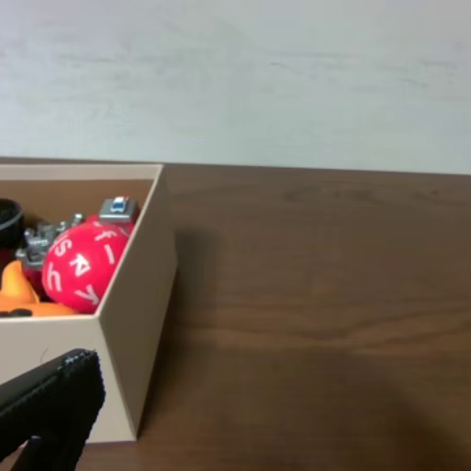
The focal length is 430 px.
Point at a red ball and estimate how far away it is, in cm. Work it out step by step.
Position in the image: (87, 249)
Edge pixels: (61, 302), (100, 223)
Span in the image = √((100 - 61)² + (302 - 223)²) = 88 px
Real span ≈ 5.7 cm
Distance from the camera = focal length × real span / span in the image = 430 × 5.7 / 88 = 27.9 cm
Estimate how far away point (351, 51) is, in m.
0.53
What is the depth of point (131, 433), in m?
0.25
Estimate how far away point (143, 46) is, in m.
0.53
